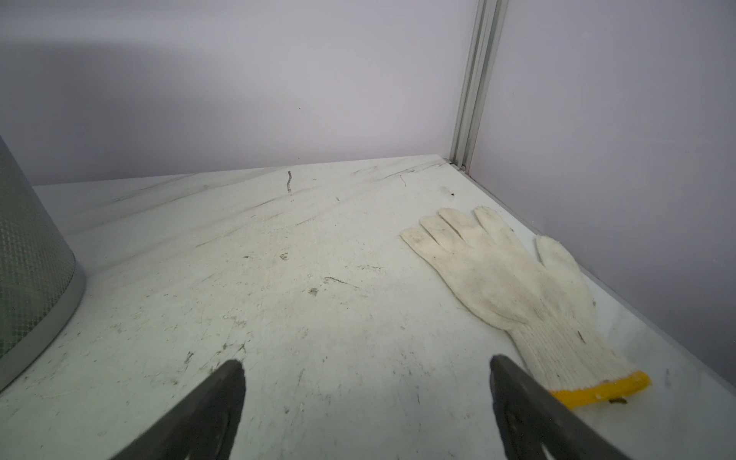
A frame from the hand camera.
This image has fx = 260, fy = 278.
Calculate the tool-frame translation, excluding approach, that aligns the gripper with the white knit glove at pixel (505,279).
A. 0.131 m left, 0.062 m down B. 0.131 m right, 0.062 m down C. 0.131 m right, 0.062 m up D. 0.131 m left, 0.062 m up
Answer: B
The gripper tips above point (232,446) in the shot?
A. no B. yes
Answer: B
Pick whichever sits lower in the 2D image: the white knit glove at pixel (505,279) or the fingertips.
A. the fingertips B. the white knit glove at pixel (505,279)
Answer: A
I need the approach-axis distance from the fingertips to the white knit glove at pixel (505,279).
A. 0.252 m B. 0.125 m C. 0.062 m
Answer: B
